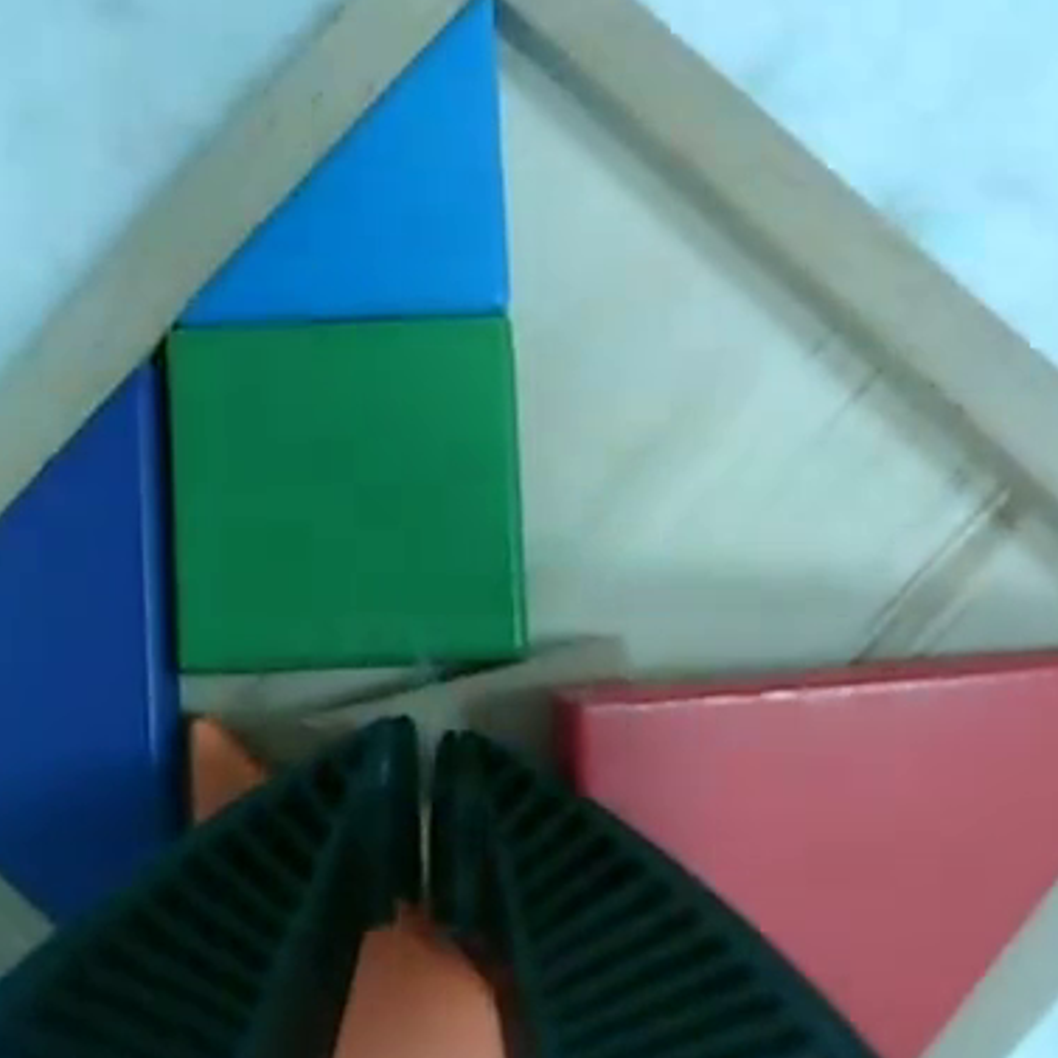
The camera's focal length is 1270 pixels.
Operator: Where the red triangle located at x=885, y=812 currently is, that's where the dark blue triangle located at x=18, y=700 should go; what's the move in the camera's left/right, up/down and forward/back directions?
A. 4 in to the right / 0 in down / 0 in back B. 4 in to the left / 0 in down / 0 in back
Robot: A
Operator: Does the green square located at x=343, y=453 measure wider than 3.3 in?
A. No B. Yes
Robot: A
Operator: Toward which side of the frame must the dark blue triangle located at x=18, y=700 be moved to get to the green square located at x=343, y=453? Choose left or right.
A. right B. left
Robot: A
